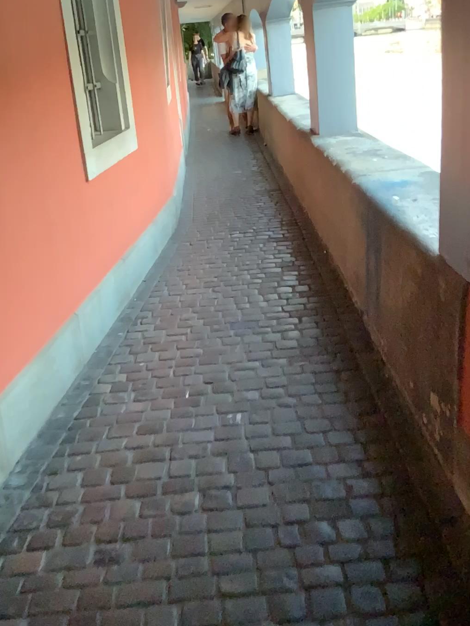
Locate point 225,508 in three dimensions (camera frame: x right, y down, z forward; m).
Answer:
(-0.03, 0.58, 2.22)

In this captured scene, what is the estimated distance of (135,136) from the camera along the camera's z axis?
4325 millimetres

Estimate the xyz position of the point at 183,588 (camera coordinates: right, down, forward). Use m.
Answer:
(-0.13, 0.70, 1.92)

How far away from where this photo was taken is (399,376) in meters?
2.77

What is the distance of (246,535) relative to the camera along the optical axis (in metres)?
2.09

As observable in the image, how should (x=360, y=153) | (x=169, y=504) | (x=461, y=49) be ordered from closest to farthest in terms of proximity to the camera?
(x=461, y=49) < (x=169, y=504) < (x=360, y=153)

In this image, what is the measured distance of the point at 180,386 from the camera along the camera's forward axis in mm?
3019

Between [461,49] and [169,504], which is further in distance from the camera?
[169,504]

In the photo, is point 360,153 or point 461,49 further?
point 360,153

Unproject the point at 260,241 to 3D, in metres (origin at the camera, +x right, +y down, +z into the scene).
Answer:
(0.16, -0.48, 4.85)

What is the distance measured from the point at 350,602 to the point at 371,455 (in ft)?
2.14

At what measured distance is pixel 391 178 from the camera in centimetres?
327

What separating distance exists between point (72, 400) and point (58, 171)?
963mm

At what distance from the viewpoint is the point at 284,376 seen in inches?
119

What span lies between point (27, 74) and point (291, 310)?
5.51ft

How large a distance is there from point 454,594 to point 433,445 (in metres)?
0.61

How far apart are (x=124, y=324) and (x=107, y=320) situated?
0.30ft

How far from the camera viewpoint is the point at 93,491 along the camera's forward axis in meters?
2.36

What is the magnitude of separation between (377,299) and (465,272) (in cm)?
100

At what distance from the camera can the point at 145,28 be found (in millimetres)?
4707

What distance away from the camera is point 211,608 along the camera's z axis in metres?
1.84

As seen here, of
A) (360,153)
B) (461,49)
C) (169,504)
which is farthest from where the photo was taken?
(360,153)
